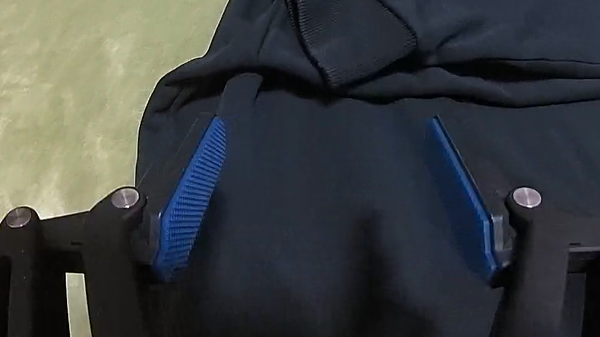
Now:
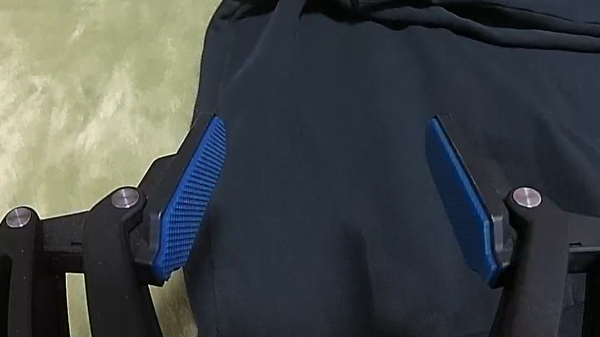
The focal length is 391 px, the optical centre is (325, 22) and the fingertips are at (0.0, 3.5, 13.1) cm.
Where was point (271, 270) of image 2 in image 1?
out of view
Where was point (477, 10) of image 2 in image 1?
[483, 67]
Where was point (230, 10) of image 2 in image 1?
[166, 100]
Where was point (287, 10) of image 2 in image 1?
[239, 92]
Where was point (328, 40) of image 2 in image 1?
[297, 124]
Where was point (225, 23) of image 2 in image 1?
[162, 116]
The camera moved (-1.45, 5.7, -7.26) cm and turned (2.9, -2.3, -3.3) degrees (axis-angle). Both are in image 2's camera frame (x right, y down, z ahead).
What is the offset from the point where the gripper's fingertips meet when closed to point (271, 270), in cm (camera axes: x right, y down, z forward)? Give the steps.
In image 1: out of view, so can't triangulate
Depth by eye ≈ 15.0 cm
Right of the camera ≈ -2.5 cm
Down from the camera ≈ 11.3 cm
From the fingertips = (right, down, depth) - fingertips = (-2.5, 11.3, 15.0) - (0.0, 3.5, 13.1) = (-2.5, 7.8, 1.9) cm
If I closed now, would that point be between the fingertips? no
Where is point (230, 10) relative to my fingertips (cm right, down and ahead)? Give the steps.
In image 1: (166, 100)
Lens distortion: large, but it has little effect on this depth
With the camera's turn undone = (166, 100) rotated by (-2.9, 2.3, 3.3) degrees = (178, 111)
Parallax in y = 111 - 10 = 101 px
Pixels from centre = 111 - 22 = 89 px
Depth = (focal length · move down - pixels from centre · move ahead) / parallax = (391 · 5.7 - 89 · (-7.26)) / 101 = (2228.7 - (-646.14)) / 101 = 2874.84 / 101 = 28.5 cm
Right of the camera ≈ -7.1 cm
Down from the camera ≈ -0.9 cm
From the fingertips = (right, down, depth) - fingertips = (-7.1, -0.9, 28.5) - (0.0, 3.5, 13.1) = (-7.1, -4.4, 15.4) cm
If I closed now, would that point be between the fingertips? no
